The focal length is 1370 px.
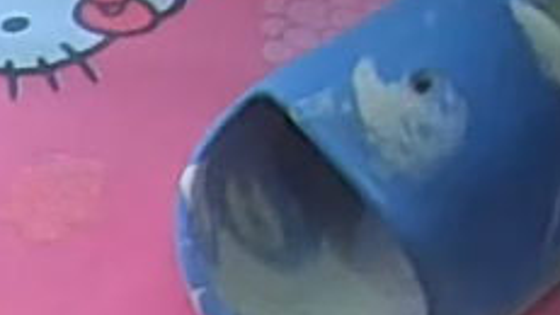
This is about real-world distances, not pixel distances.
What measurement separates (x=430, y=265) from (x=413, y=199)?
0.015 meters

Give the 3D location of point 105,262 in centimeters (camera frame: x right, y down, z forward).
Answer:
(-4.4, 2.7, 34.5)

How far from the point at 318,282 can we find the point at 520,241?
1.96 inches

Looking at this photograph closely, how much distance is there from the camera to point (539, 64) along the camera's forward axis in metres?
0.319

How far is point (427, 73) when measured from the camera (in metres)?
0.327

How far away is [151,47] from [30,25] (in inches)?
1.41

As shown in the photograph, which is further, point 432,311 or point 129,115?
point 129,115

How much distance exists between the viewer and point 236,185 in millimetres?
349

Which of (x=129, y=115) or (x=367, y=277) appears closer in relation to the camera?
(x=367, y=277)

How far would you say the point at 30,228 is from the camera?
349 millimetres

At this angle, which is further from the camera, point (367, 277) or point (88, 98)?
point (88, 98)

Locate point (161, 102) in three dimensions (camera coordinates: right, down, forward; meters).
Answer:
(-0.033, -0.015, 0.378)

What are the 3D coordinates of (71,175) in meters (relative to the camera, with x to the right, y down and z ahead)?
(-0.055, 0.005, 0.360)

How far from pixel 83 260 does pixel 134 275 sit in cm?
1.4

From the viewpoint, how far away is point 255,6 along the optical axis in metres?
0.403

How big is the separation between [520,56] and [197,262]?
89 mm

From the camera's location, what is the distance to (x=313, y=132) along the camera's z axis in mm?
326

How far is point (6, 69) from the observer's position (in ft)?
1.251

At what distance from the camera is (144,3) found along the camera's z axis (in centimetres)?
40.1

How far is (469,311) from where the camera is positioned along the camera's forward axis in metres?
0.317
